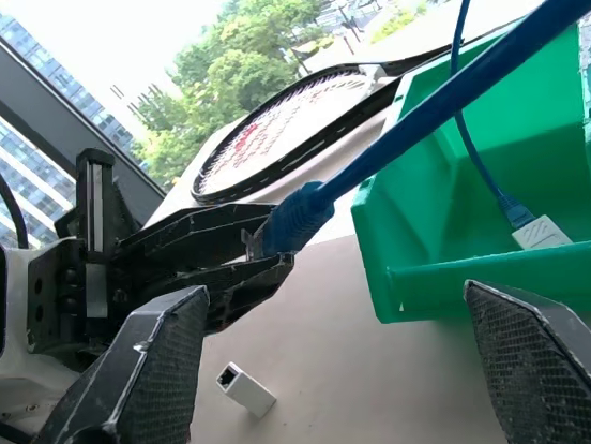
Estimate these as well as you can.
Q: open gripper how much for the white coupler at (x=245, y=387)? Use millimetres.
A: 17 millimetres.
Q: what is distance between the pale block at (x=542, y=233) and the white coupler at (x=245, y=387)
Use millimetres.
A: 184 millimetres.
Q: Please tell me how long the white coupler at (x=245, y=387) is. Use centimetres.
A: 3.9 centimetres.
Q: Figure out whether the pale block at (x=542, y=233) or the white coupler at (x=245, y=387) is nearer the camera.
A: The pale block.
